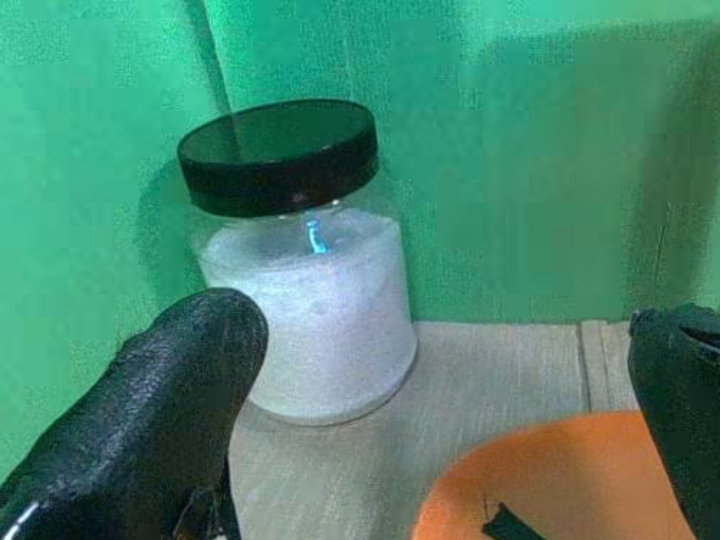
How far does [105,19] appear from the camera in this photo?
0.915 ft

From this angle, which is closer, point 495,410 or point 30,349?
point 30,349

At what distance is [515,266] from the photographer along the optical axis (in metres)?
0.361

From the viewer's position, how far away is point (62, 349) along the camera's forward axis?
0.265 m

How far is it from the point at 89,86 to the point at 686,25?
0.931ft

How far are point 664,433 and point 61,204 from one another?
0.841 ft

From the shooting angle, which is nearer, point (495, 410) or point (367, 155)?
point (367, 155)

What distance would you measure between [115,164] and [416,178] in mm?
163

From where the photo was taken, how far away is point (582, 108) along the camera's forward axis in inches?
11.96

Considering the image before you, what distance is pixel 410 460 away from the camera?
304 mm

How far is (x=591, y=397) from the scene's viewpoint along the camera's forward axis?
1.046ft

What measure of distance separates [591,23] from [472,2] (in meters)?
0.060

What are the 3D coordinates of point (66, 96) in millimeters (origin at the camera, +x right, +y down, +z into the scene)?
(-129, -76, 263)

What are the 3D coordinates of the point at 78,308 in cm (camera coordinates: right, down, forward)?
(-12.8, 1.7, 27.2)

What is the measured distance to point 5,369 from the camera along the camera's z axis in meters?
0.242

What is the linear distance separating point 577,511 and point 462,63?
0.747ft

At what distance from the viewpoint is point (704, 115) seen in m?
0.289

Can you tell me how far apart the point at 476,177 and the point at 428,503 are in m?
0.182

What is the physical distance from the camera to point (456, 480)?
0.267m

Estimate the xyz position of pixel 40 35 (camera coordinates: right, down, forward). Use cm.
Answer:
(-13.4, -9.9, 25.1)

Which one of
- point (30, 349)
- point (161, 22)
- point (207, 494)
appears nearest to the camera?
point (207, 494)

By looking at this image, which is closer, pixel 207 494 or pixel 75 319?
pixel 207 494

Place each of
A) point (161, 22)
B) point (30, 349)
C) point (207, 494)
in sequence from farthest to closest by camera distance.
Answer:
point (161, 22), point (30, 349), point (207, 494)
